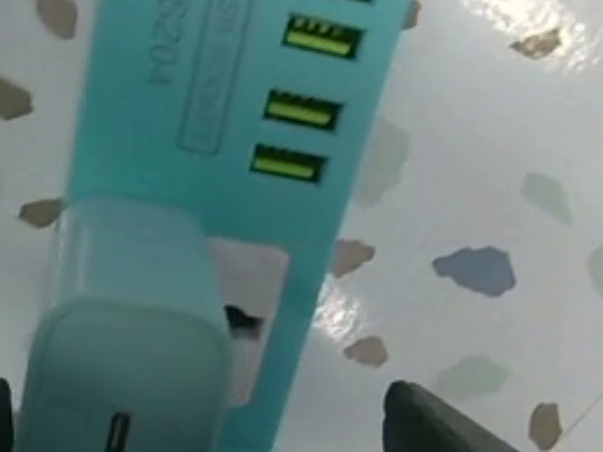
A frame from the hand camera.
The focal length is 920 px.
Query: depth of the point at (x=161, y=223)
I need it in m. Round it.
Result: 0.15
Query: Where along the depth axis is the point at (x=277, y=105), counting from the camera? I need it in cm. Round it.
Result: 15
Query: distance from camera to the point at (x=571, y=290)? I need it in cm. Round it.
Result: 21
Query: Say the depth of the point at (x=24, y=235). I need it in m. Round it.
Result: 0.18
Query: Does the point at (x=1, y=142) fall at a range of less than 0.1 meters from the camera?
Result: no
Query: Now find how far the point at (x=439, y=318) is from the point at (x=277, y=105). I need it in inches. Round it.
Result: 3
